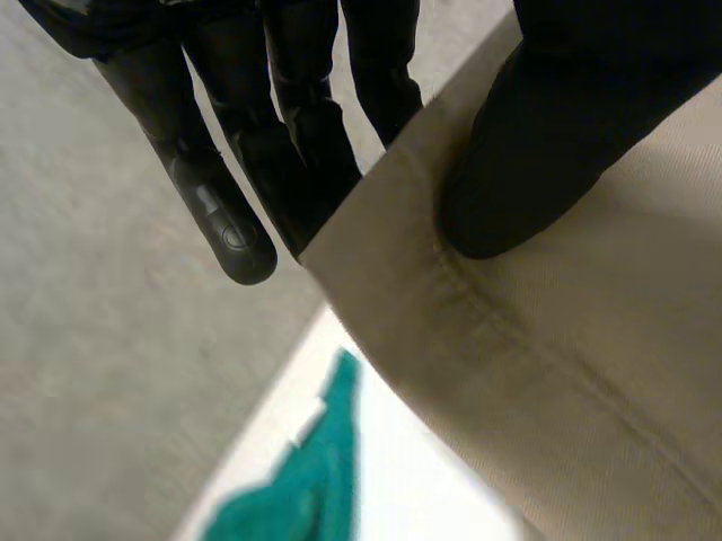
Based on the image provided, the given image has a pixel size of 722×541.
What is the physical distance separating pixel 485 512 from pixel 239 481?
0.358 metres

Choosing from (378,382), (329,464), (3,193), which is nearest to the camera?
(329,464)

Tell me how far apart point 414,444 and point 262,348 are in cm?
34.7

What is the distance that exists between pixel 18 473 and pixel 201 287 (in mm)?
282

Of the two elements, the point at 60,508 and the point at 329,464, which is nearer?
the point at 329,464

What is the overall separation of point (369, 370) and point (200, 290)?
276mm

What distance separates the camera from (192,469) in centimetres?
55.9

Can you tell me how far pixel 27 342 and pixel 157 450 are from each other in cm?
19.3

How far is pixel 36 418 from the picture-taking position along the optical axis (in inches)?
19.44

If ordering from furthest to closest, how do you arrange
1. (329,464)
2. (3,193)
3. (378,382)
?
(3,193)
(378,382)
(329,464)

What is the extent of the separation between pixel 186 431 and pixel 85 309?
0.192 metres

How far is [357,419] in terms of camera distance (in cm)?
35.3

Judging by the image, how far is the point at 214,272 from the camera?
560 millimetres

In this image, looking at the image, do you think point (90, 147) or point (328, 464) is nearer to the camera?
point (328, 464)

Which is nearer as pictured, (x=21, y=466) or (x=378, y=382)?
(x=378, y=382)

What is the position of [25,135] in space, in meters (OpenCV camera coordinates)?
(-0.367, -0.151, 0.479)

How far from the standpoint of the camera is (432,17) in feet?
2.169

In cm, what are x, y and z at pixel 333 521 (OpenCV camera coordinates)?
(-1.8, 15.4, 27.5)

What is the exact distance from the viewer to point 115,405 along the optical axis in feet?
1.717

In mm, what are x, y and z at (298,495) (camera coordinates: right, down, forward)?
(-45, 157, 312)

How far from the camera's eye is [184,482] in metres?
0.556

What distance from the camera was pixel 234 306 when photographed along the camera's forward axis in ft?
1.871

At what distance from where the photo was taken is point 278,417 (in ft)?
1.671
